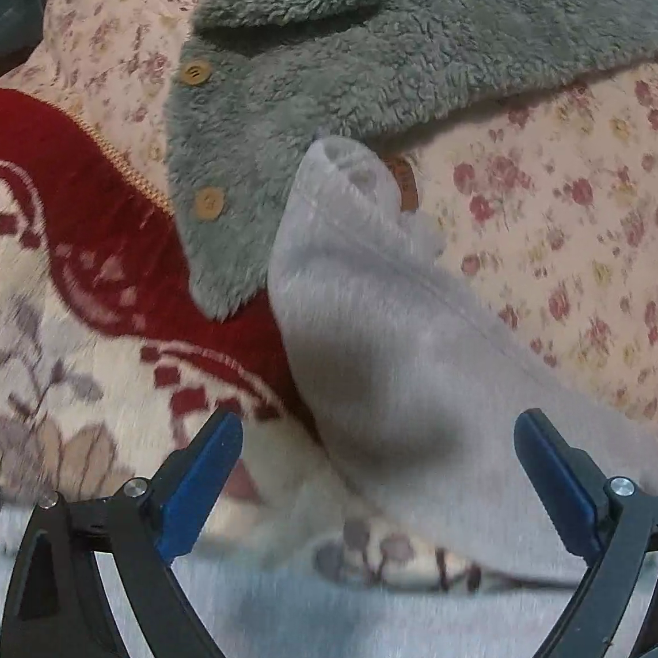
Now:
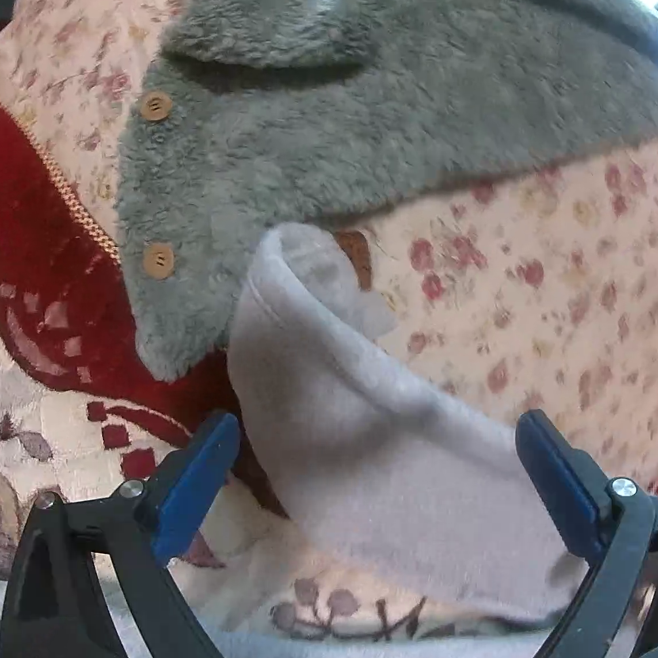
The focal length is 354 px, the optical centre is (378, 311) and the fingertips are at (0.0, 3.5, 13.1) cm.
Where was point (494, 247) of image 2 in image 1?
[538, 167]
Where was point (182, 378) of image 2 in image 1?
[234, 314]
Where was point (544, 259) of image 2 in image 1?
[590, 177]
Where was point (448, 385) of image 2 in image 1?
[508, 312]
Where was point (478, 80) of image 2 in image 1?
[488, 8]
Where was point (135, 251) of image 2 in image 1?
[186, 199]
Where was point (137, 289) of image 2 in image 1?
[189, 232]
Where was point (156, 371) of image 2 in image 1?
[209, 306]
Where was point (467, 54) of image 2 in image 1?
out of view
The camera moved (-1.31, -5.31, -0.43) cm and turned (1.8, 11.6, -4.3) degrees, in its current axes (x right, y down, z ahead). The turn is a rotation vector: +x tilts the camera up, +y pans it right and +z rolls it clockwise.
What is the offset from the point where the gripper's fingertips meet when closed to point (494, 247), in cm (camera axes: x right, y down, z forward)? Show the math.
In image 1: (538, 167)
Lens distortion: too large to triangulate
Estimated depth: about 30.7 cm
Right of the camera: about 10.6 cm
Down from the camera: about -5.8 cm
From the fingertips = (right, down, depth) - fingertips = (10.6, -5.8, 30.7) - (0.0, 3.5, 13.1) = (10.6, -9.3, 17.6) cm
Would closing now pinch that exact spot? no
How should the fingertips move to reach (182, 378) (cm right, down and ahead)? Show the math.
In image 1: (234, 314)
Lens distortion: too large to triangulate
Estimated depth: about 25.6 cm
Right of the camera: about -16.1 cm
Down from the camera: about 5.5 cm
From the fingertips = (right, down, depth) - fingertips = (-16.1, 5.5, 25.6) - (0.0, 3.5, 13.1) = (-16.1, 2.0, 12.5) cm
Would closing now pinch that exact spot? no
